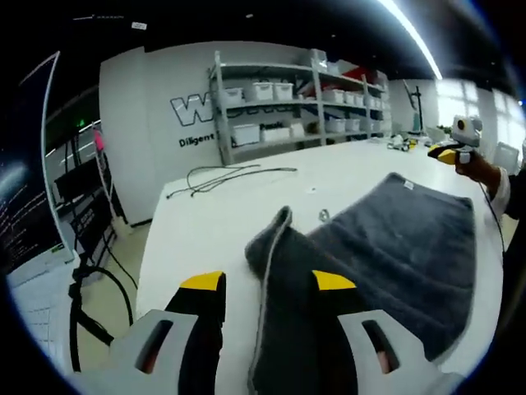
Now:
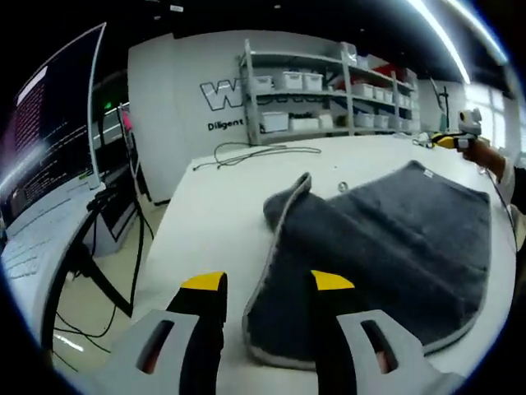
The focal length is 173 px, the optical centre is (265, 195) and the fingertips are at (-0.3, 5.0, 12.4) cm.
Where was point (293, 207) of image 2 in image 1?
[277, 252]
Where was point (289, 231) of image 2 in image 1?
[277, 283]
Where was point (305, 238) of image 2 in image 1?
[294, 290]
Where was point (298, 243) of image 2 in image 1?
[288, 296]
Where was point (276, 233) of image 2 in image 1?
[264, 287]
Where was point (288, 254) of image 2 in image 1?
[279, 309]
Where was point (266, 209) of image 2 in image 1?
[249, 256]
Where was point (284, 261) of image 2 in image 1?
[277, 314]
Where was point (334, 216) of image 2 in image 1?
[319, 258]
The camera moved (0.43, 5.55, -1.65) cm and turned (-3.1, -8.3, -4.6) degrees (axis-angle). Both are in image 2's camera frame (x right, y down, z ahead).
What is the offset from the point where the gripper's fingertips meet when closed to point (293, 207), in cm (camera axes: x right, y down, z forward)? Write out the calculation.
Same point in image 1: (277, 252)
Lens distortion: small
Without the rotation = (277, 252) rotated by (3.1, 8.3, 4.6) degrees = (298, 245)
Parallax in y = 245 - 207 = 38 px
Pixels from centre = 245 - 195 = 50 px
Depth = (focal length * move down - pixels from centre * move ahead) / parallax = (173 * 5.55 - 50 * (-1.65)) / 38 = (960.15 - (-82.5)) / 38 = 1042.65 / 38 = 27.4 cm
Right of the camera = (x - centre x) * depth / focal length = (293 - 265) * 27.4 / 173 = 4.4 cm
Down from the camera = (y - centre y) * depth / focal length = (207 - 195) * 27.4 / 173 = 1.9 cm
Offset = (right, down, depth) - fingertips = (4.4, 1.9, 27.4) - (-0.3, 5.0, 12.4) = (4.7, -3.1, 15.0) cm
Between the fingers? no
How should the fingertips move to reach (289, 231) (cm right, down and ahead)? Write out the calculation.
Same point in image 1: (277, 283)
Lens distortion: too large to triangulate
Depth by eye ~ 21.9 cm
Right of the camera ~ 3.1 cm
Down from the camera ~ 4.7 cm
Offset = (right, down, depth) - fingertips = (3.1, 4.7, 21.9) - (-0.3, 5.0, 12.4) = (3.4, -0.3, 9.5) cm
Between the fingers? no
